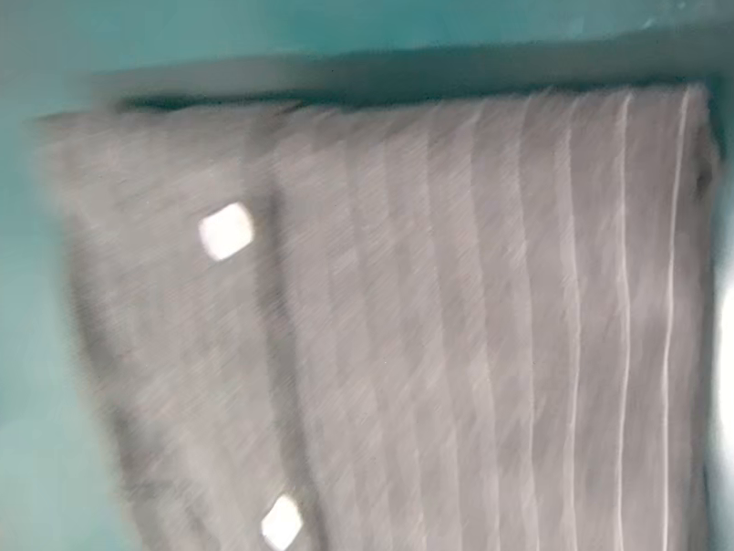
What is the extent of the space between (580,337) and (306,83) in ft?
0.35

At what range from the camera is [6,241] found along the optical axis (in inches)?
13.59

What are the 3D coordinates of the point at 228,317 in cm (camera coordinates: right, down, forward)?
(-3.8, 1.1, 19.9)

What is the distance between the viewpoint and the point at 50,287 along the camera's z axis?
33.8 centimetres

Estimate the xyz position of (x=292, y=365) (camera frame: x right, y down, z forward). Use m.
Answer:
(-0.019, 0.024, 0.187)

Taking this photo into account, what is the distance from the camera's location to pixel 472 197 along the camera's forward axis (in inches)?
5.43

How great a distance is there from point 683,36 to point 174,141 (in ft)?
0.47

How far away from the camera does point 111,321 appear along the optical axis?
0.25 metres

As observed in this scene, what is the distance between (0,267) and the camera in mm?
361

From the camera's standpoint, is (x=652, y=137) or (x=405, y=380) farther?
(x=405, y=380)

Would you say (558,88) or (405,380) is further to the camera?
(405,380)

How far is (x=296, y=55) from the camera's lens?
18.4cm

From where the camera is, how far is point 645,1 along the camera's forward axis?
0.386ft

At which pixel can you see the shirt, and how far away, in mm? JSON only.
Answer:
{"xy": [429, 336], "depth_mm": 156}

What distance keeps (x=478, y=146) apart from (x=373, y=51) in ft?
0.16

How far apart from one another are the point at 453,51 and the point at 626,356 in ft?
0.27

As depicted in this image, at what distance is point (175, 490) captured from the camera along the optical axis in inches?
10.33

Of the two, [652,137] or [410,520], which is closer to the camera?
[652,137]
